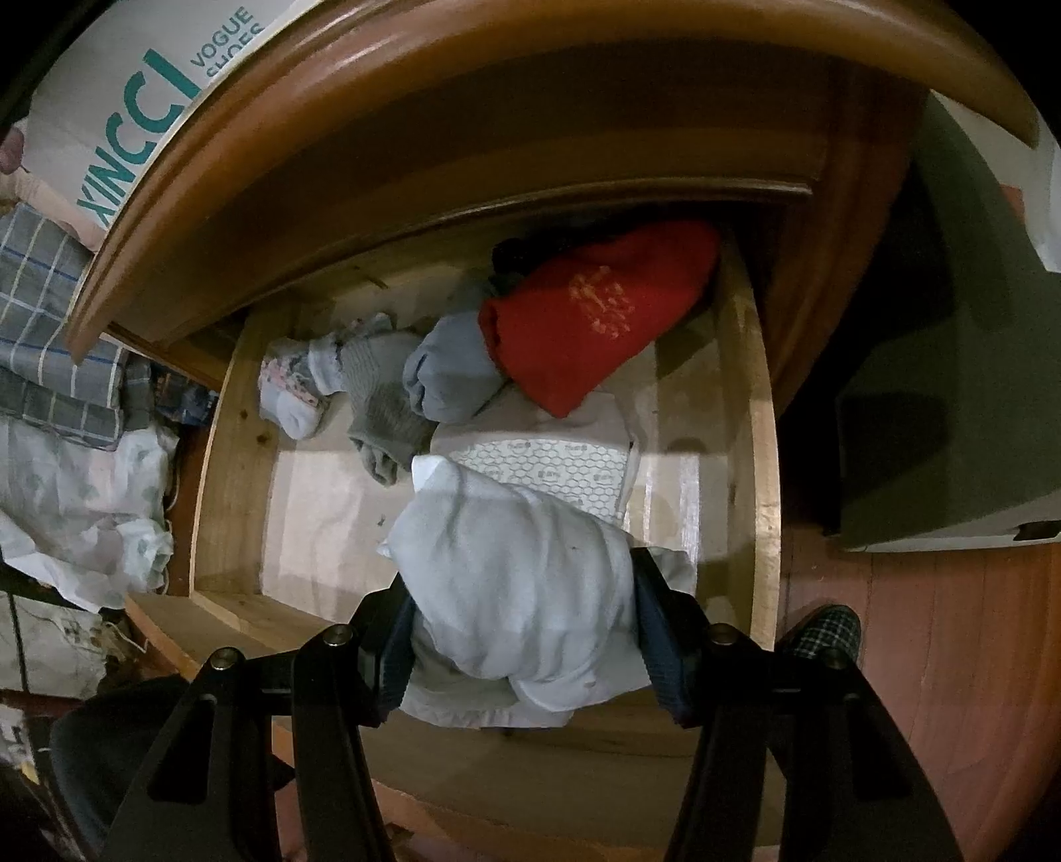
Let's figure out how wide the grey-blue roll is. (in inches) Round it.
About 2 inches.
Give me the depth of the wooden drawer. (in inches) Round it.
Approximately 5 inches.
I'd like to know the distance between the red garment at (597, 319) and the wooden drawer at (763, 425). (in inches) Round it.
The distance is about 3 inches.
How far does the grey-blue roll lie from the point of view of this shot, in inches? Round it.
It's roughly 8 inches from the lens.
